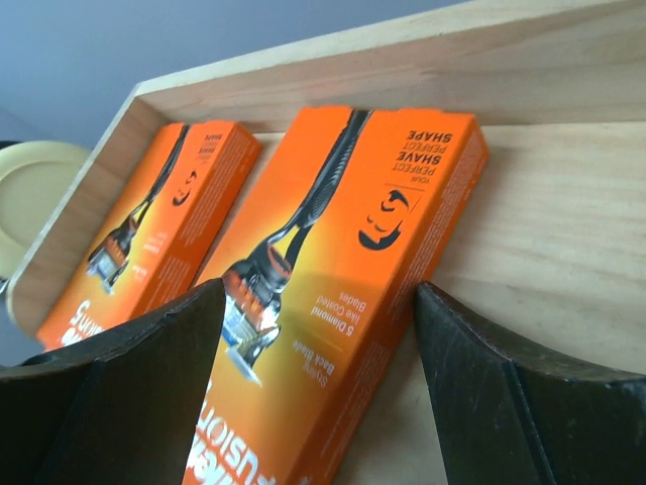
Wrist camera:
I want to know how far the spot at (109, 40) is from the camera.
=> 48.0 centimetres
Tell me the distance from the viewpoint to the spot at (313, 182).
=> 18.1 centimetres
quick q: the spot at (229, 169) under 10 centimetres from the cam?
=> no
